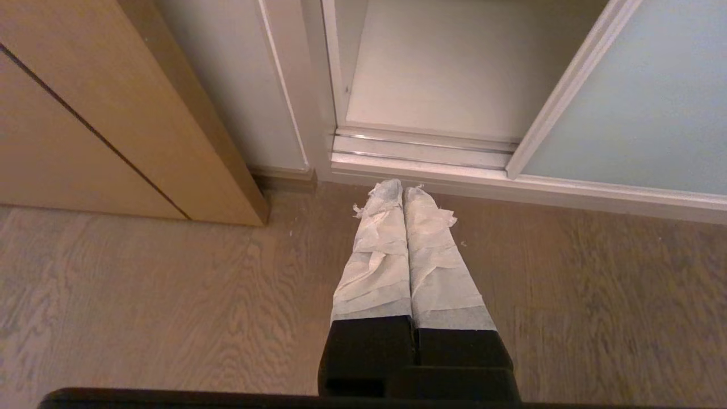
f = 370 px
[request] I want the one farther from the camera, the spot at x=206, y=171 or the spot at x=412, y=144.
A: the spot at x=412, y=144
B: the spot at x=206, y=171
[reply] A
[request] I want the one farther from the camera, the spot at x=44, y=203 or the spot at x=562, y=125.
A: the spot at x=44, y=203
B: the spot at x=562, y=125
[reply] A
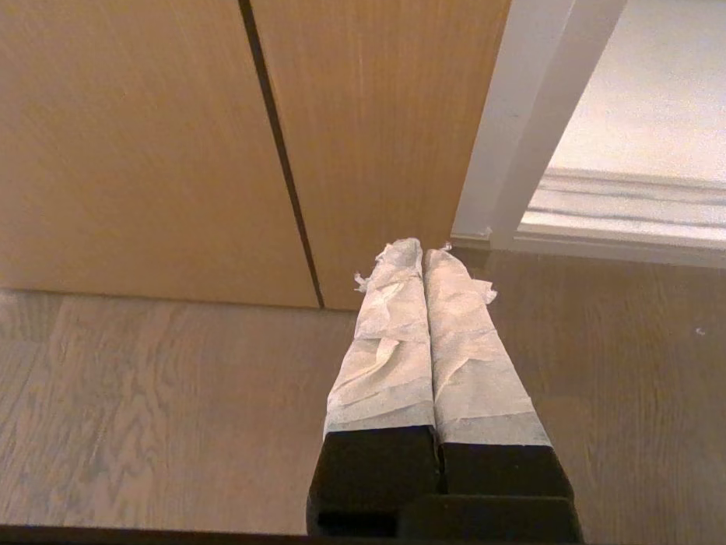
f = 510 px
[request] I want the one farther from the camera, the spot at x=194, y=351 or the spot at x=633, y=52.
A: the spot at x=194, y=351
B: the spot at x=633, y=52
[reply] B
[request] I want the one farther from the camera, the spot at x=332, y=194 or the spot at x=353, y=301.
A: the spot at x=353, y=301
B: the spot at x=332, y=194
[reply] A
